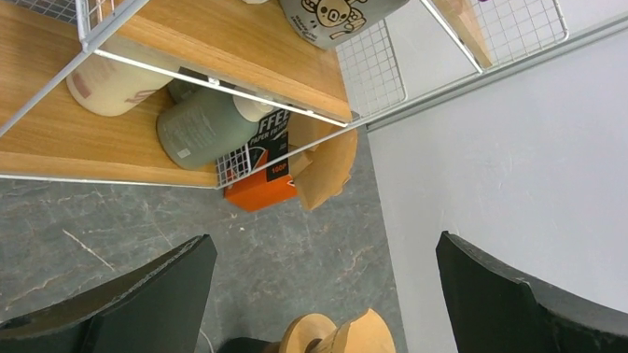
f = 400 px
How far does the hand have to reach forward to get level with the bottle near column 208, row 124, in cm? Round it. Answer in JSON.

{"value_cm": 29}

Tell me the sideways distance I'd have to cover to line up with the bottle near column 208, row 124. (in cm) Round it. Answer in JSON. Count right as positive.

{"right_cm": -14}

